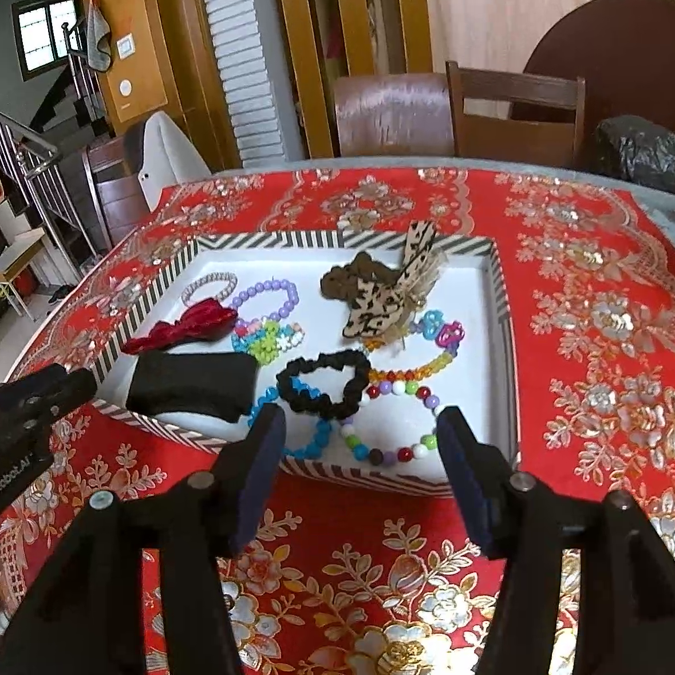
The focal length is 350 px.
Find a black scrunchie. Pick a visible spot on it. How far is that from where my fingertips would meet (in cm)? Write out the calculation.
Where the fingertips would meet: at (360, 419), depth ≈ 12.9 cm
Black scrunchie: at (302, 402), depth ≈ 23.2 cm
Ahead = object depth - fingertip depth = 23.2 - 12.9 = 10.3 cm
Right of the fingertips ≈ -3.9 cm
Down from the fingertips ≈ 1.8 cm
Straight-line distance = √(ahead² + right² + down²) = √(10.3² + (-3.9)² + 1.8²) = 11.2 cm
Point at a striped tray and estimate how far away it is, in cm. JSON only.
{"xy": [470, 293], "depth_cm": 30.4}
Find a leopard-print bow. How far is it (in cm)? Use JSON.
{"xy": [381, 309], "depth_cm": 25.7}
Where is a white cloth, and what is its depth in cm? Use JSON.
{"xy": [171, 161], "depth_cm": 83.6}
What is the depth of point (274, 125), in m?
1.036
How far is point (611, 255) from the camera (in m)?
0.329
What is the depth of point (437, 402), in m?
0.224
